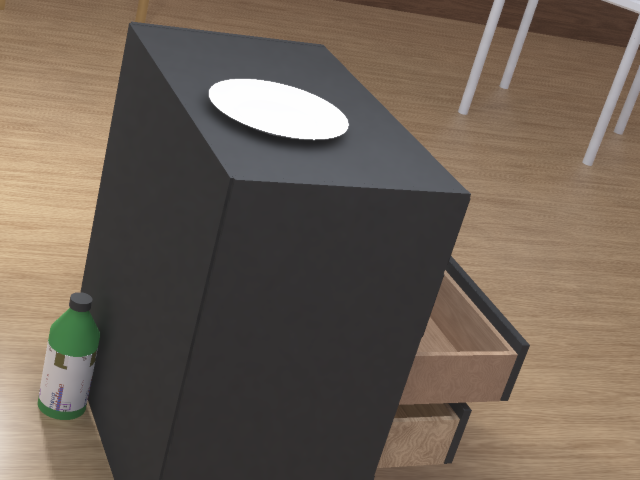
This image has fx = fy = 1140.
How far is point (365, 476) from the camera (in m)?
1.483
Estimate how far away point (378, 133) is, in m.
1.403
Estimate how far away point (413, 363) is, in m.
1.432
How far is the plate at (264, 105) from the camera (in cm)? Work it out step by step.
Physical size ≈ 16.7 cm
Edges: (209, 92), (347, 127)
Size in the image = √((347 - 209)² + (127 - 92)²) = 142 px
Distance = focal length × physical size / size in the image = 1140 × 16.7 / 142 = 134.1 cm
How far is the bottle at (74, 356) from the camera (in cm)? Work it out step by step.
Physical size ≈ 6.7 cm
Edges: (46, 351), (94, 360)
Size in the image = √((94 - 46)² + (360 - 351)²) = 49 px
Distance = focal length × physical size / size in the image = 1140 × 6.7 / 49 = 155.9 cm
